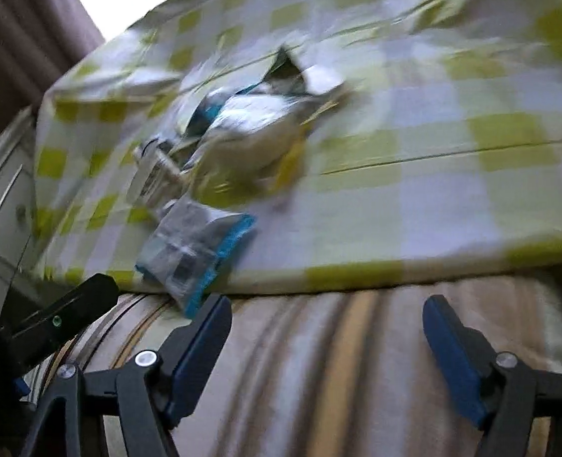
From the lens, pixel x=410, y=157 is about 0.190 m away.
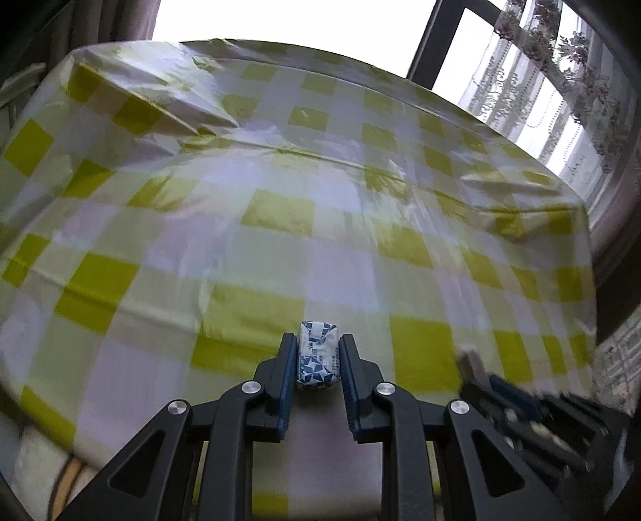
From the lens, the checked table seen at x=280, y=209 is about 0.203 m away.
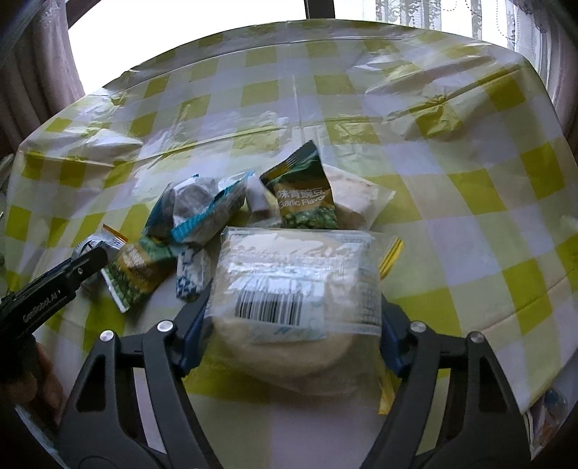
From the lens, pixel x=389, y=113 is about 0.236 m away.
